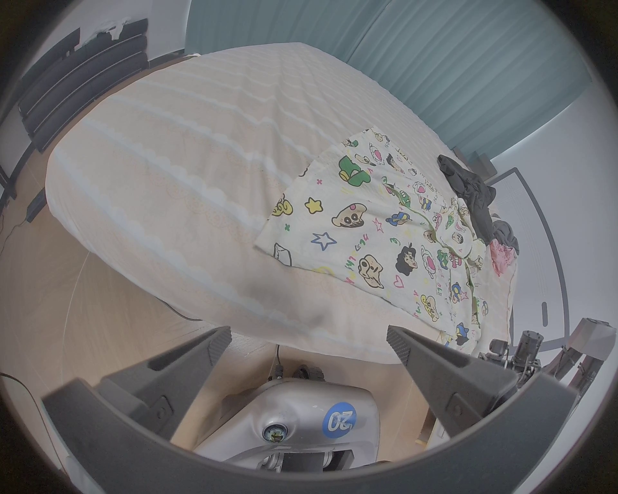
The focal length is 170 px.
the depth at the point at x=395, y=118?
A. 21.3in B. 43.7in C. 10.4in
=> A.
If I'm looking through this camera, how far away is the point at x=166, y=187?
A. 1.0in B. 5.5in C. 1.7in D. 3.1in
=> B.
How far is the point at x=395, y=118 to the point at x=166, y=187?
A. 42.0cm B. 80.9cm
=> B.
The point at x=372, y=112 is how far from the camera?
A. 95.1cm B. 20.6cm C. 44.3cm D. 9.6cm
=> C.
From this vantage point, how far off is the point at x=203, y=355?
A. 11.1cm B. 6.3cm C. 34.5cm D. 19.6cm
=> B.
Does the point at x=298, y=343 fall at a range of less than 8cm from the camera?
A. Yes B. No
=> B.
